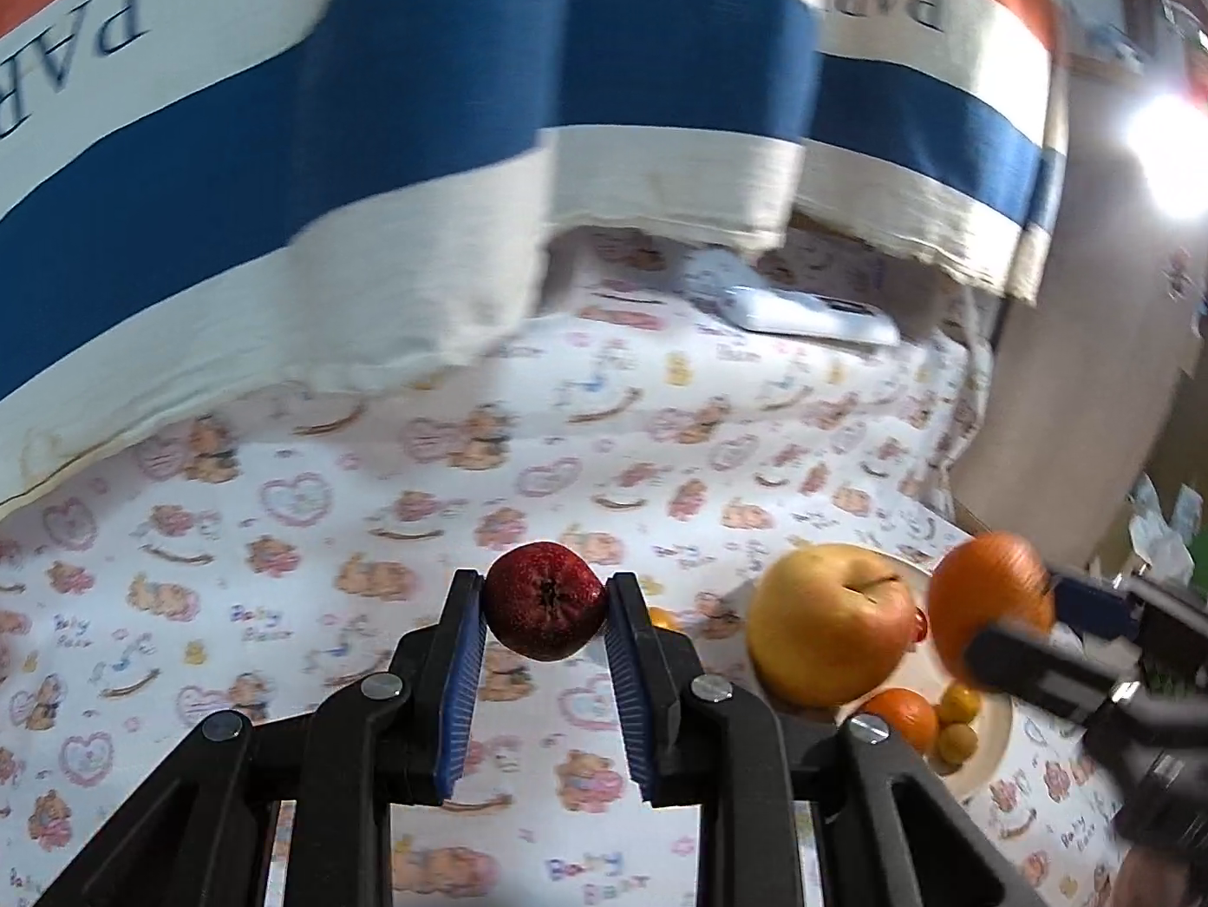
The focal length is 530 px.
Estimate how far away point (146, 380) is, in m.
0.151
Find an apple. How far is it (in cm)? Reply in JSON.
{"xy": [832, 622], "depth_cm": 19.8}
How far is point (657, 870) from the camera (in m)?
0.166
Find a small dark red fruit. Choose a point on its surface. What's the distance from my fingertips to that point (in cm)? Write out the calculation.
Where the fingertips would meet: at (536, 586), depth ≈ 13.1 cm
Small dark red fruit: at (546, 601), depth ≈ 11.2 cm
Ahead = object depth - fingertip depth = 11.2 - 13.1 = -1.9 cm
Right of the fingertips ≈ 0.2 cm
Down from the fingertips ≈ -0.2 cm
Straight-line distance = √(ahead² + right² + down²) = √((-1.9)² + 0.2² + (-0.2)²) = 1.9 cm
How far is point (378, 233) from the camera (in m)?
0.114
